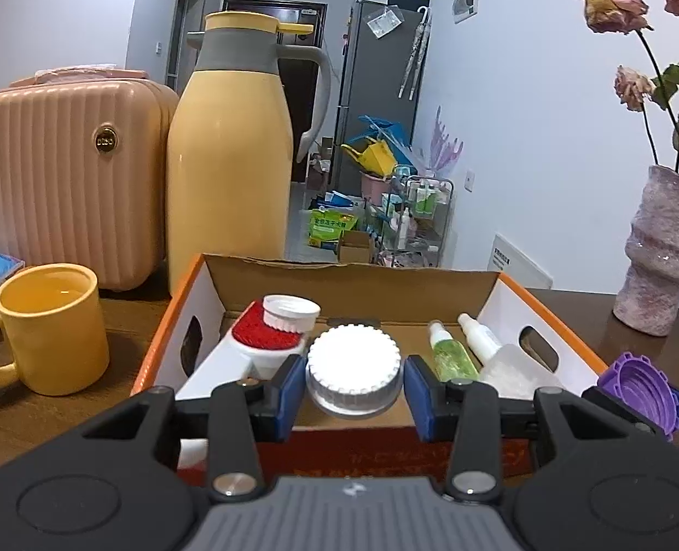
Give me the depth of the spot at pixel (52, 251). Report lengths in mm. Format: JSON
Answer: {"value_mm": 380}
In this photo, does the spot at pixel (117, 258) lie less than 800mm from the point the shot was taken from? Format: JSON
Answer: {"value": true}
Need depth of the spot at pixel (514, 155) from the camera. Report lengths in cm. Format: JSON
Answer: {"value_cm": 138.7}
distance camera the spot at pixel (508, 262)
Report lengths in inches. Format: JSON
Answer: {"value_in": 53.6}
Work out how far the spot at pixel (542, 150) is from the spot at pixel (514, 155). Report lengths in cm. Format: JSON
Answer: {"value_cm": 19.1}
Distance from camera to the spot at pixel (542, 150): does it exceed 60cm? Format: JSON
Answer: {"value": true}
